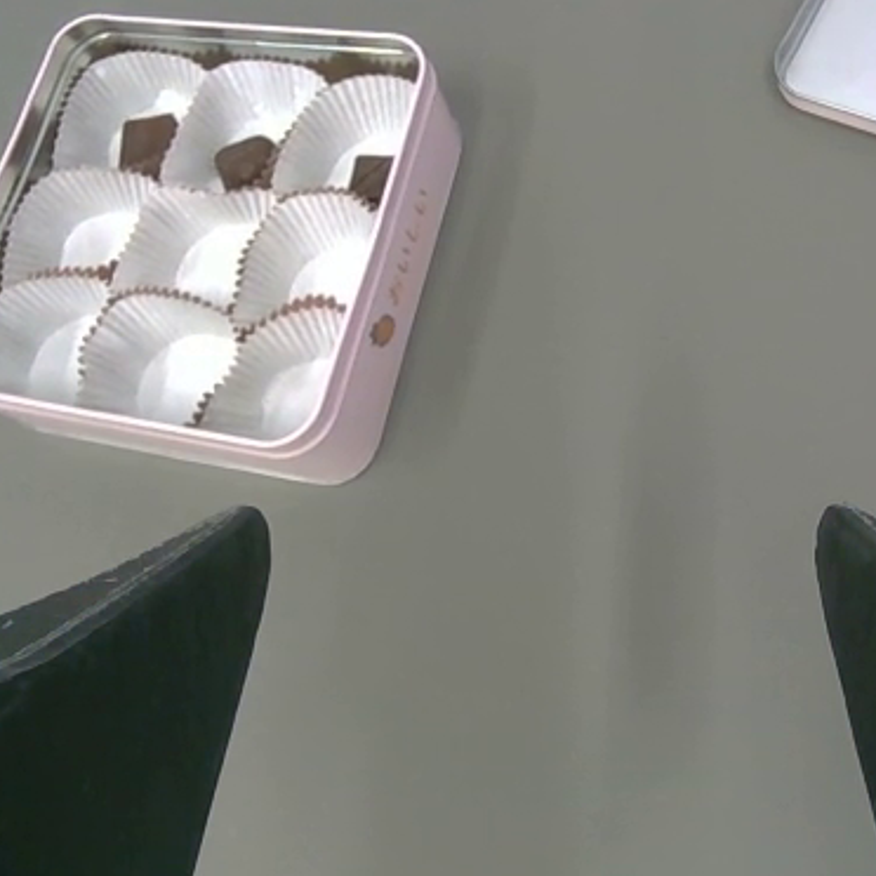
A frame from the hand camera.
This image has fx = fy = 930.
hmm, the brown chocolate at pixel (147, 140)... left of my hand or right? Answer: Left
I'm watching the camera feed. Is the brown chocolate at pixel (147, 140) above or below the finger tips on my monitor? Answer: Above
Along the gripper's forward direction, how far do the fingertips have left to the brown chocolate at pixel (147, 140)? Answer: 286 millimetres
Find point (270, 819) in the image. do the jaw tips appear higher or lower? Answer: Higher
